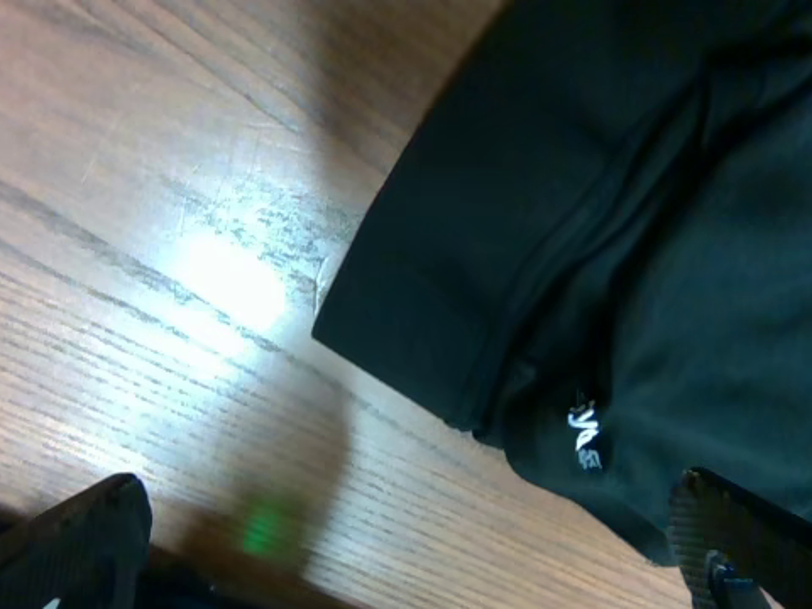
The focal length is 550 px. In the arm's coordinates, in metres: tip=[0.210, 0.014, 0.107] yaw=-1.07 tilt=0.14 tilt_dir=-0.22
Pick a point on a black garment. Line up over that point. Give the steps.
Black garment: at (652, 239)
Where the gripper would land: (379, 284)
Gap right in the picture: about 0.093 m
Gap up in the picture: about 0.021 m
Picture right, in the arm's axes = (cos(yaw), sin(yaw)) = (cos(-1.07), sin(-1.07)) = (0.480, -0.877)
Picture up, in the arm's axes = (-sin(yaw), cos(yaw)) = (0.877, 0.480)
Move = gap right * picture right + gap up * picture up = 0.093 * (0.480, -0.877) + 0.021 * (0.877, 0.480) = (0.063, -0.071) m
New position = tip + move = (0.210, 0.014) + (0.063, -0.071) = (0.273, -0.057) m
Length of the move = sqrt(0.063^2 + (-0.071)^2) = 0.095 m
Lined up to begin with (within 0.02 m)? 0.095 >= 0.02, so no
